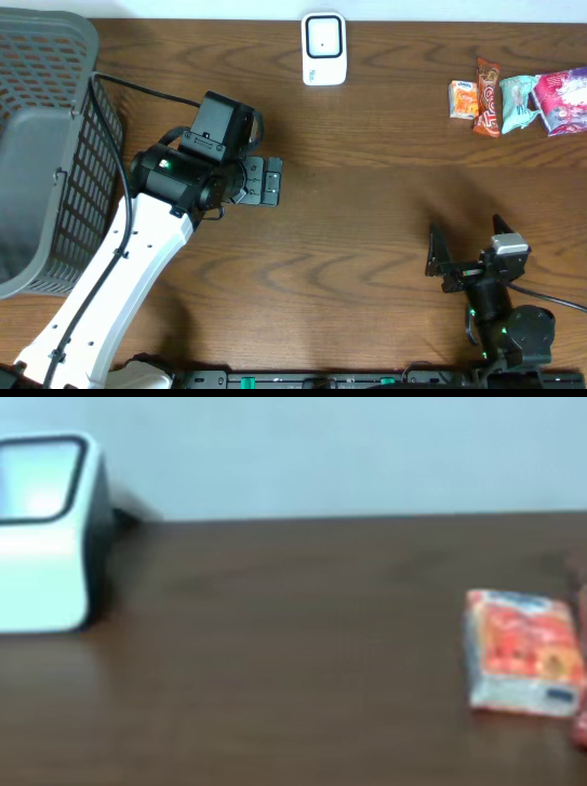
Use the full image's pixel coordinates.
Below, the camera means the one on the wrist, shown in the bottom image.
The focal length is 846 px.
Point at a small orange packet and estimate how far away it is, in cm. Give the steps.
Location: (525, 655)
Endpoints: (466, 655), (580, 655)
Apparent size = 580 − 466 = 114 px
Real size ≈ 5.2 cm
Depth = focal length × real size / apparent size = 846 × 5.2 / 114 = 38.6 cm
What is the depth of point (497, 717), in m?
0.401
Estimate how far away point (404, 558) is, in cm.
54.8
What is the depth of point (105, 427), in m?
0.591
